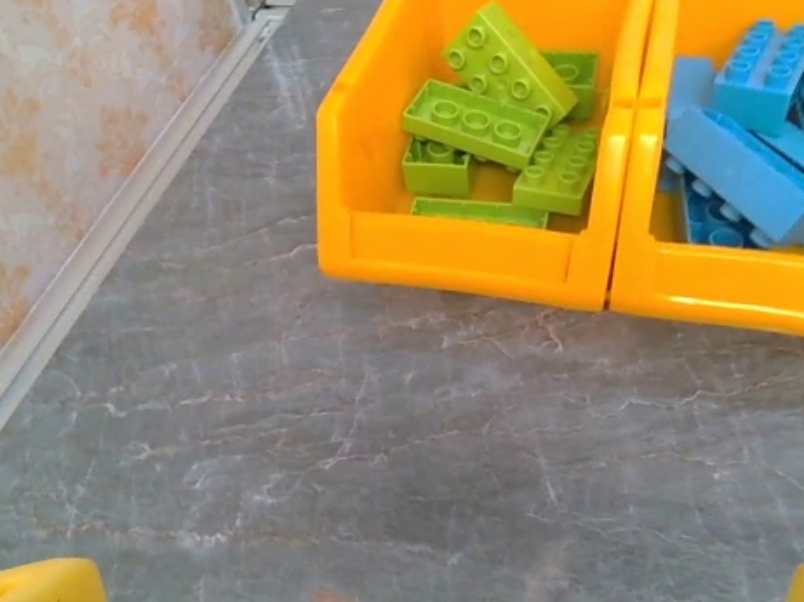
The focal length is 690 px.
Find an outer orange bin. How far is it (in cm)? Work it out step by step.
Pixel: (371, 242)
Opposite edges: (331, 90), (630, 128)
Span in pixels = √((630 - 331)² + (128 - 90)²) = 301 px
Actual span ≈ 12.0 cm
Distance from the camera = focal length × actual span / span in pixels = 690 × 12.0 / 301 = 27.5 cm
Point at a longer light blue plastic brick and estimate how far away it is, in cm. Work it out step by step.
Pixel: (759, 79)
Opposite edges: (729, 58), (797, 85)
Span in pixels = √((797 - 729)² + (85 - 58)²) = 73 px
Actual span ≈ 3.0 cm
Distance from the camera = focal length × actual span / span in pixels = 690 × 3.0 / 73 = 28.4 cm
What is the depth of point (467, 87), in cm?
34.8
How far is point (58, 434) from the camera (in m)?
0.294
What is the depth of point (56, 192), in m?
0.412
